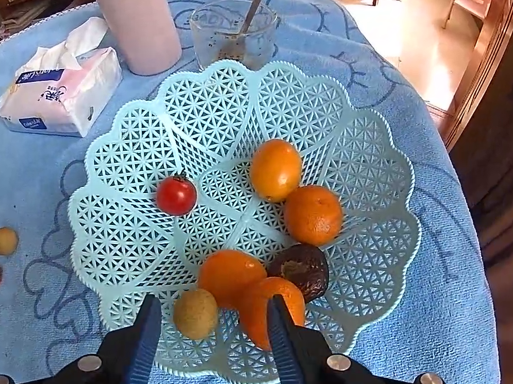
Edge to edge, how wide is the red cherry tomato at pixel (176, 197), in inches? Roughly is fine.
1 inch
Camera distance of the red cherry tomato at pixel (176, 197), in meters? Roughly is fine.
0.22 meters
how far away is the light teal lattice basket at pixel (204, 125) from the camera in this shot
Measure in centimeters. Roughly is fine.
24 centimeters
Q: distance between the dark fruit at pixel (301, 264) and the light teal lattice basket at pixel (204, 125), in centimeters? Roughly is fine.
13 centimeters
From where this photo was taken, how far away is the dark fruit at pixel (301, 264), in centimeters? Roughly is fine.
18 centimeters
